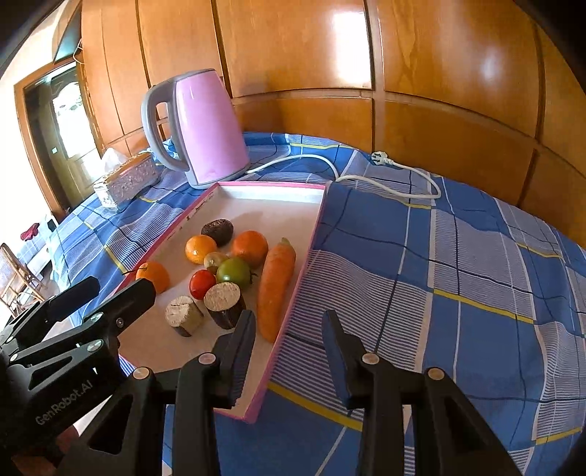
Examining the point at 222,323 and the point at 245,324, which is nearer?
the point at 245,324

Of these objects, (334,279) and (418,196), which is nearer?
(334,279)

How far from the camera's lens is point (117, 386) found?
5.5 centimetres

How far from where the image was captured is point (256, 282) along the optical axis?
227mm

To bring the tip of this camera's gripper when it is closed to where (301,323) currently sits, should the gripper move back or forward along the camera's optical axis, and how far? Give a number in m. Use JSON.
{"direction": "forward", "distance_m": 0.065}

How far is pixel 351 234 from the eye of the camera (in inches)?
10.97

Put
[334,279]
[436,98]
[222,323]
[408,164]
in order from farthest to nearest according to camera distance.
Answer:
[408,164] → [436,98] → [334,279] → [222,323]

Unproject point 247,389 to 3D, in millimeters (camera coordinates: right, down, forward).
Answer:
(-31, 104, 151)

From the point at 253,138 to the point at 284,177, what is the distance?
0.23 m

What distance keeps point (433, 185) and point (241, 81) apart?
1.692 ft

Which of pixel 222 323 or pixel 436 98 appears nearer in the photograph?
pixel 222 323

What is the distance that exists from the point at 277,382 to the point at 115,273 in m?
0.28

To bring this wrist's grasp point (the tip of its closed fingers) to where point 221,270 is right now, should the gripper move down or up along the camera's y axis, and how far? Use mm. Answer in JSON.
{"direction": "up", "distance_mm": 22}

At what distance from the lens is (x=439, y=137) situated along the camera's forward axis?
1.111 ft

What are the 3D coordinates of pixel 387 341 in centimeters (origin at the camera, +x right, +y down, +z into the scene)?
(8.7, 7.4, 17.2)

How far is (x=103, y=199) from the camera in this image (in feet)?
1.43

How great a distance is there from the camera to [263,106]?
18.90 inches

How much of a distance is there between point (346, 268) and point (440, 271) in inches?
4.60

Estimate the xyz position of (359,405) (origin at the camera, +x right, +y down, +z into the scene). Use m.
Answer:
(0.026, 0.053, 0.064)

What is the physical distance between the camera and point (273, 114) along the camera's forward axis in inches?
19.12

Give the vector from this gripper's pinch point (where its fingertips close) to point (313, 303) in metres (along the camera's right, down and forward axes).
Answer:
(0.023, 0.009, 0.079)

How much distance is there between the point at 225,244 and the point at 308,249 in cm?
11.8

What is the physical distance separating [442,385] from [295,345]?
0.14 metres

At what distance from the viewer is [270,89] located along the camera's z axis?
43.8 cm

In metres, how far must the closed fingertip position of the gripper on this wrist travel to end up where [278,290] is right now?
0.07

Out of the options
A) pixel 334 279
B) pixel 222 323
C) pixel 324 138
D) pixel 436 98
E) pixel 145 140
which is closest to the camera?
pixel 222 323

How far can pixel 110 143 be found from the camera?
89.2cm
